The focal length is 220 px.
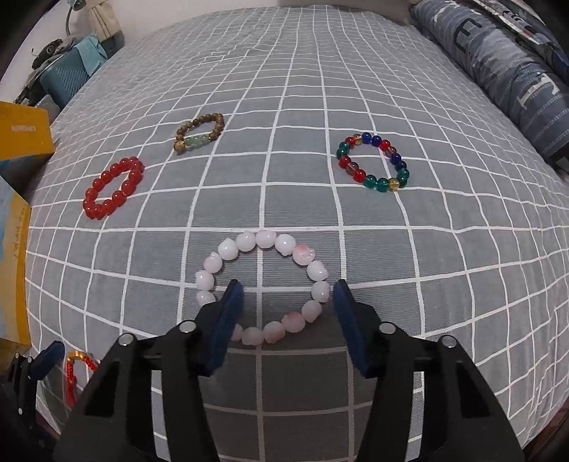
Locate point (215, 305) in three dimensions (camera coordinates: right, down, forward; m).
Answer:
(-0.033, 0.032, 0.088)

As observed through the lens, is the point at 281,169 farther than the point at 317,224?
Yes

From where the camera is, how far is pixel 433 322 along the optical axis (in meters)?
0.108

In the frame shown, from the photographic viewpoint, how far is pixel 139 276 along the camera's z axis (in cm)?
12.3

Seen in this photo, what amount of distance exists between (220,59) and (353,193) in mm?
423

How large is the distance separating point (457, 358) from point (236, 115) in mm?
257

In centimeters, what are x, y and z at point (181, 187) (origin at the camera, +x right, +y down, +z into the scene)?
(-8.6, -3.5, 15.6)

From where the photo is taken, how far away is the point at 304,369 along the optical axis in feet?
0.330

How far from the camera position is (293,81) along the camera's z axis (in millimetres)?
251

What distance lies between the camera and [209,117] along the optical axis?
7.90 inches

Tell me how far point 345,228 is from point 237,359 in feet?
0.335

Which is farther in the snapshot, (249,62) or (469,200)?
(249,62)

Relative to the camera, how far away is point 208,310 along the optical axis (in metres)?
0.085

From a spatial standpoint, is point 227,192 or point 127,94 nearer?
point 227,192

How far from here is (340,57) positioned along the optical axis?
331 mm

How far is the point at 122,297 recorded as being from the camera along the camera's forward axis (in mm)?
116

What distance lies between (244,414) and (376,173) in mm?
190
